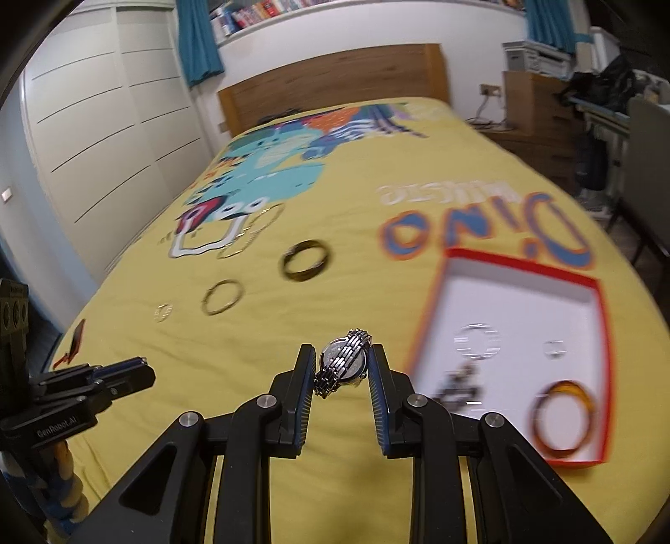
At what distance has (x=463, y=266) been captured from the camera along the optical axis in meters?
0.280

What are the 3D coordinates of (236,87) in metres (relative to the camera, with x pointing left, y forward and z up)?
(0.740, 1.317, 1.406)

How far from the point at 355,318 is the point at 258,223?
32.4cm

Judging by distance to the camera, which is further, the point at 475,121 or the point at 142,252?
the point at 475,121

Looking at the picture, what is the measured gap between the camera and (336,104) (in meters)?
1.382

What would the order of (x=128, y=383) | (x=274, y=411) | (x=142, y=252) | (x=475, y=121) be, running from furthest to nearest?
(x=475, y=121) → (x=142, y=252) → (x=128, y=383) → (x=274, y=411)

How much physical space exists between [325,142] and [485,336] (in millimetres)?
984

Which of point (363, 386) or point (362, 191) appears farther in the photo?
point (362, 191)

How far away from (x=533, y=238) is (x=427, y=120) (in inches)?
37.84

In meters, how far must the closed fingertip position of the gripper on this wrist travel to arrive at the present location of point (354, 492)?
0.129

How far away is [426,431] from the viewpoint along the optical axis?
0.200 ft

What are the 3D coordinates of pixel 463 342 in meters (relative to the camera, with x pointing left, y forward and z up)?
(-0.121, 0.232, -0.056)

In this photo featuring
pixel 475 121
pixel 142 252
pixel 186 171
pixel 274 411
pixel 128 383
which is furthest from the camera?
pixel 186 171

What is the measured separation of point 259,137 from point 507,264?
1.453 m

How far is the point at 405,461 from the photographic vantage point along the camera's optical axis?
16.7 centimetres

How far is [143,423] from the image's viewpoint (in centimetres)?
22.9

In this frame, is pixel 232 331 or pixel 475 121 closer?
pixel 232 331

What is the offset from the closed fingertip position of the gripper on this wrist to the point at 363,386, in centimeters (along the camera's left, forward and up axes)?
(-1.9, 9.3, -5.5)

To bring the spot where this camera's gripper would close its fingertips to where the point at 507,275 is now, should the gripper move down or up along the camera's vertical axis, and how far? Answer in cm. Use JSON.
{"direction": "up", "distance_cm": 4.9}

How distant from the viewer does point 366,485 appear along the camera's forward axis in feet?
0.520

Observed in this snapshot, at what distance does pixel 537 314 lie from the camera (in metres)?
0.223

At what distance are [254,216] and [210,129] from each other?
1.775 metres

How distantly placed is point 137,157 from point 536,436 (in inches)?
70.99

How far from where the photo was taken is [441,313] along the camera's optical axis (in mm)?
261

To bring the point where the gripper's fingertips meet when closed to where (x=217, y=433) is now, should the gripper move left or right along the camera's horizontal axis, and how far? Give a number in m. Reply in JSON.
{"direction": "left", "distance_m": 0.039}

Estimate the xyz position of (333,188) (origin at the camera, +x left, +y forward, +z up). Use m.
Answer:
(0.016, 0.544, 0.217)

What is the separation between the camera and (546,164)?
110.3 cm
